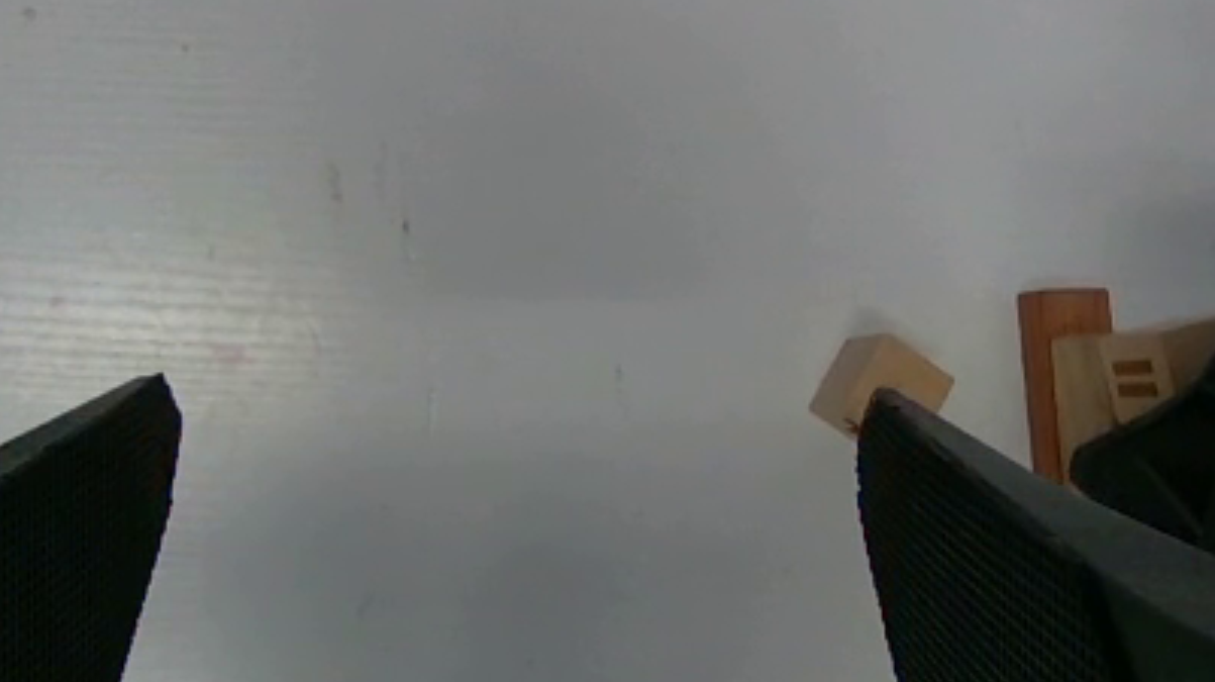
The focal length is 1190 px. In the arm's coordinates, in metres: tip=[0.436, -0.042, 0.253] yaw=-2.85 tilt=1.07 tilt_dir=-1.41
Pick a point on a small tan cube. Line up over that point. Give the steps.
Small tan cube: pixel (874, 362)
Where the gripper would land: (375, 444)
Offset right in the image ≈ 0.161 m
Offset up in the image ≈ 0.029 m
Image right, in the arm's axes = (cos(yaw), sin(yaw)) = (cos(-2.85), sin(-2.85)) = (-0.958, -0.287)
Image up, in the arm's axes = (-sin(yaw), cos(yaw)) = (0.287, -0.958)
Move = offset right × image right + offset up × image up = 0.161 × (-0.958, -0.287) + 0.029 × (0.287, -0.958) = (-0.146, -0.074) m
Target = tip + move = (0.436, -0.042) + (-0.146, -0.074) = (0.290, -0.116) m
Length of the move = √((-0.146)² + (-0.074)²) = 0.164 m
Already lined up (within 0.02 m)? 0.164 ≥ 0.02, so no
